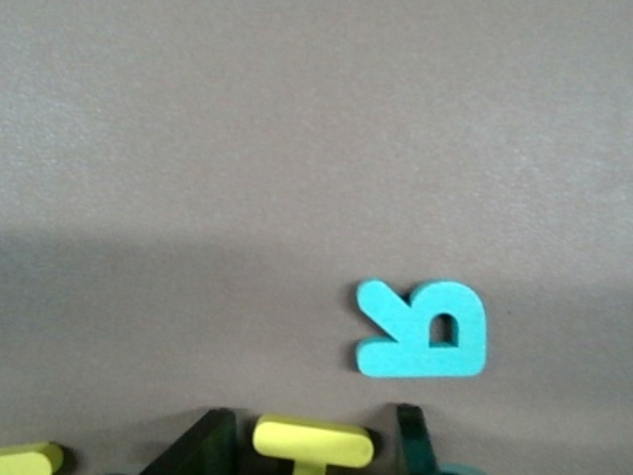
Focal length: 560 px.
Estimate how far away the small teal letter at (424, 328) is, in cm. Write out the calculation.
Real size ≈ 2.7 cm
Endpoints: (382, 328), (485, 328)
Size in pixels = 485 - 382 = 103 px
Depth = focal length × real size / size in pixels = 560 × 2.7 / 103 = 14.7 cm
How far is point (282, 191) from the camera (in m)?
0.150
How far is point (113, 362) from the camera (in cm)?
14.7
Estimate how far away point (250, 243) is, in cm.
14.9
